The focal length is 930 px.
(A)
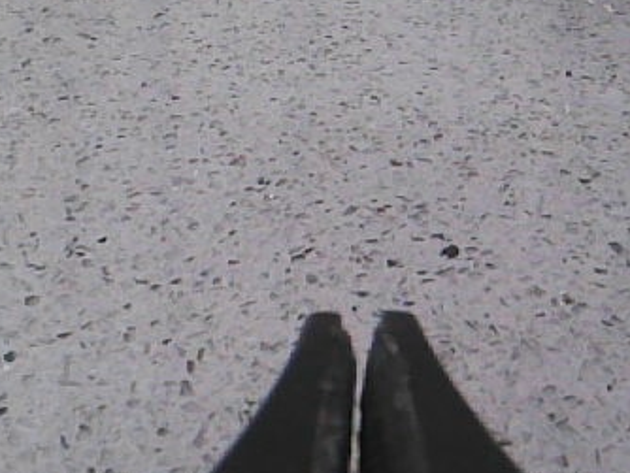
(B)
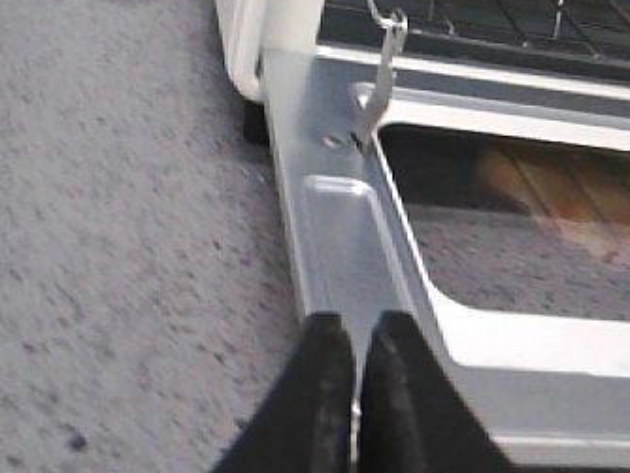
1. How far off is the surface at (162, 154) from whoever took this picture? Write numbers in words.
three hundred sixteen millimetres
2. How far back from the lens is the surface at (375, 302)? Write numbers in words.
two hundred eight millimetres
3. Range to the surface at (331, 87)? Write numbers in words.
two hundred eighty-five millimetres
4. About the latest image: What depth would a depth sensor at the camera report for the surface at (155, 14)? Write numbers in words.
four hundred twenty-two millimetres
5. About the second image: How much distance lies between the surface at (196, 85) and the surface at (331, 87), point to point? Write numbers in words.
ninety-six millimetres
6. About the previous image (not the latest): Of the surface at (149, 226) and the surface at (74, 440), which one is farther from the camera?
the surface at (149, 226)
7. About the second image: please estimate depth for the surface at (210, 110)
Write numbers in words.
three hundred fifty millimetres
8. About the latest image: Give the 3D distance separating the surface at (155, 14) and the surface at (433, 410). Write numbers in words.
three hundred sixty-three millimetres
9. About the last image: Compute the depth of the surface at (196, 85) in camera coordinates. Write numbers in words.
three hundred sixty-six millimetres
